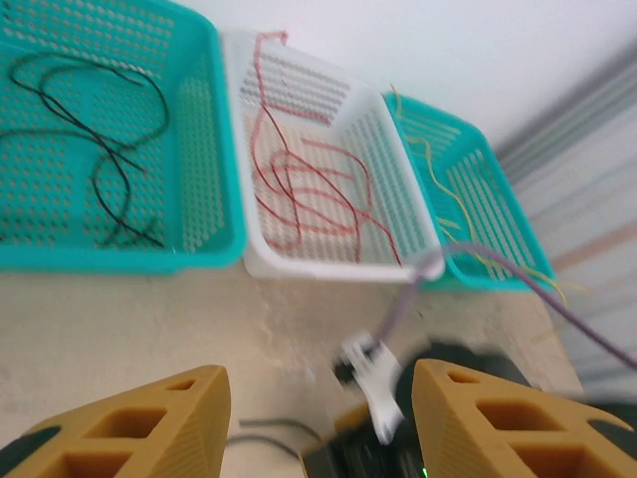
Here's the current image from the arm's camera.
The lateral correction needed for the teal basket at (56, 226) is to the left.
The teal basket at (56, 226) lies ahead of the gripper tips, along the gripper axis, by 26.0 centimeters.
